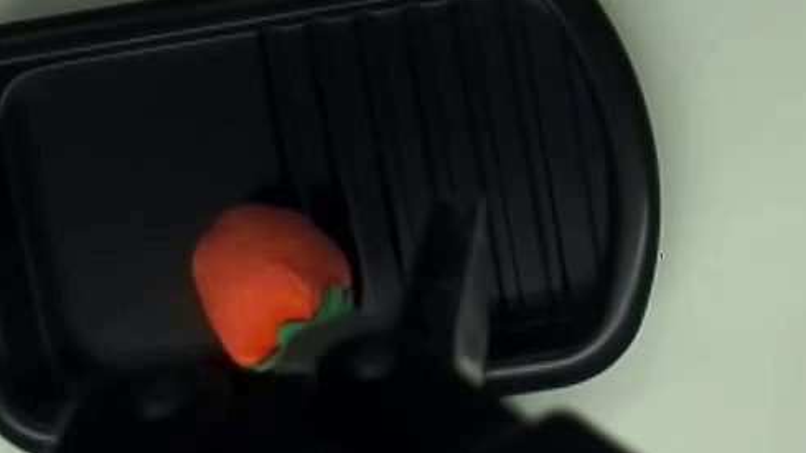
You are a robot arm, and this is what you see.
Want the orange plushie farther from the image centre? Push it from which side, left or right?
Answer:
Right.
If this photo were printed across a two-page spread, which page would the orange plushie be on, right or left?
Answer:
Left.
